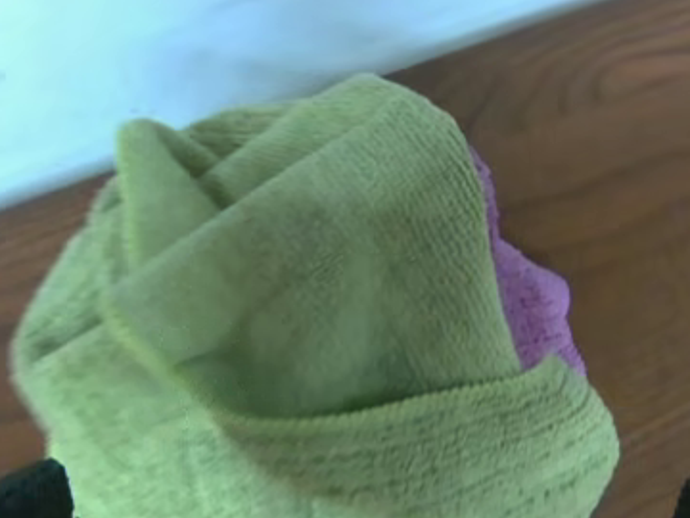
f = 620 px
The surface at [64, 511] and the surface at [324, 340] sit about 7.4 centimetres from each other.
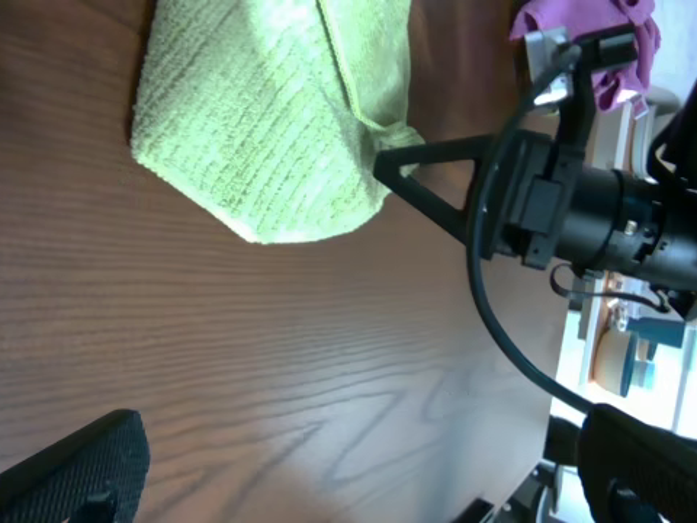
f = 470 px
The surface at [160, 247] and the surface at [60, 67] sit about 7.6 centimetres from each other.
